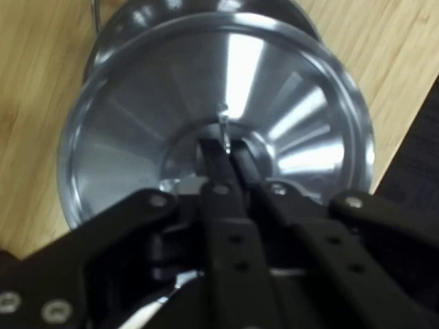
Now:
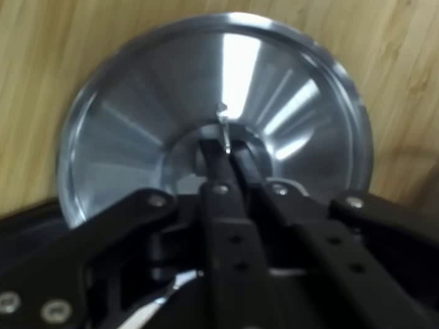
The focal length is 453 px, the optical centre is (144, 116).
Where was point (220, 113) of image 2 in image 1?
moved
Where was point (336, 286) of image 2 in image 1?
on the gripper
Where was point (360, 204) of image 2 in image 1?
on the gripper
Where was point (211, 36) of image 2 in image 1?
moved
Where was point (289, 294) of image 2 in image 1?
on the gripper
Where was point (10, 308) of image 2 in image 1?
on the gripper
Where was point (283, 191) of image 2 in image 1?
on the gripper
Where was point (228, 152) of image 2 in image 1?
on the gripper
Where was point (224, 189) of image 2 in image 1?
on the gripper
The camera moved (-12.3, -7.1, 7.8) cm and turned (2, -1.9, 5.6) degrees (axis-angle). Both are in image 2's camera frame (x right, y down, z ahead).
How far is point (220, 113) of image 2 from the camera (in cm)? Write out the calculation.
Match in image 1: it moved, so can't triangulate
Depth ~ 16.7 cm
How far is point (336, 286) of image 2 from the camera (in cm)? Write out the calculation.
Match in image 1: it moves with the camera, so can't triangulate
Depth ~ 8.4 cm
